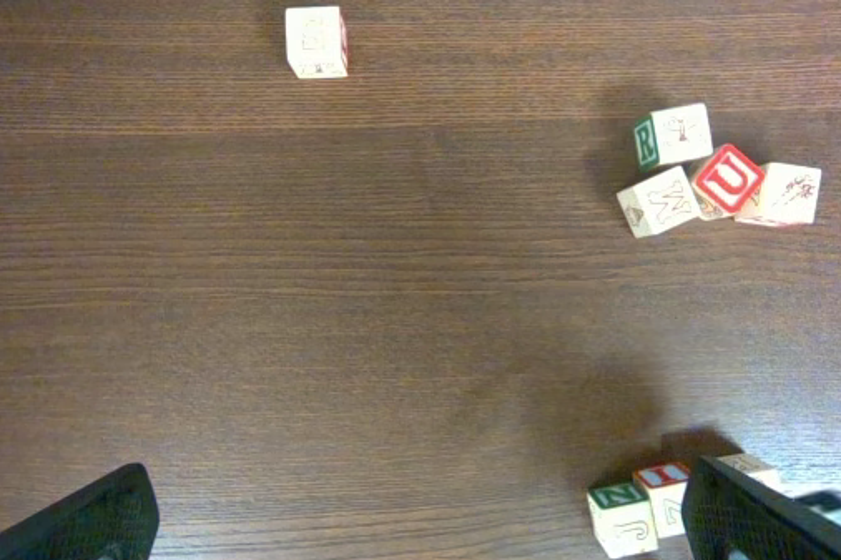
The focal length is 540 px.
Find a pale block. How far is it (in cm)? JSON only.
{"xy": [660, 481], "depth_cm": 32.2}
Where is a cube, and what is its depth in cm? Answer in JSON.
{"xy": [316, 35], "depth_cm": 30.2}
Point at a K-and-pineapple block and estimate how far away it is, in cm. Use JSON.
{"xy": [672, 132], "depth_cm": 30.2}
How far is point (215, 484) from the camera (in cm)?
34.3
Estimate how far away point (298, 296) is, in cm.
33.8
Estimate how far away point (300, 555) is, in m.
0.344
